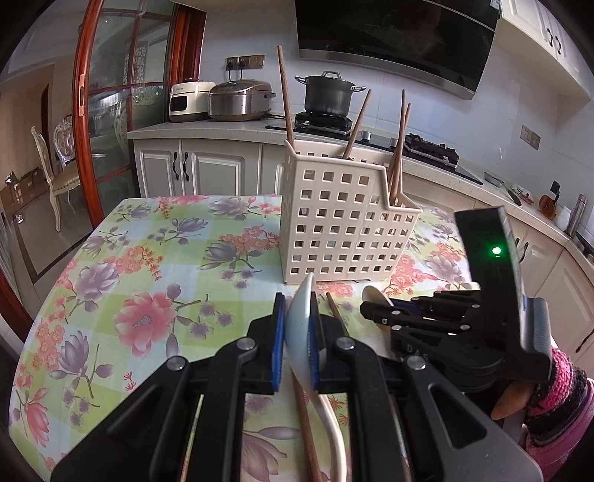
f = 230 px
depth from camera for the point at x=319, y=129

0.807 metres

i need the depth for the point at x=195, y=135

0.748 metres

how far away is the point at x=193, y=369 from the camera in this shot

0.068 metres

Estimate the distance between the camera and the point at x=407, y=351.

0.126 metres

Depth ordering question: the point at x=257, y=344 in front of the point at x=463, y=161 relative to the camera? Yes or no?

yes

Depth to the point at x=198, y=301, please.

0.226 metres

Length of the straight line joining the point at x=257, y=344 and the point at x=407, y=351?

0.104 metres

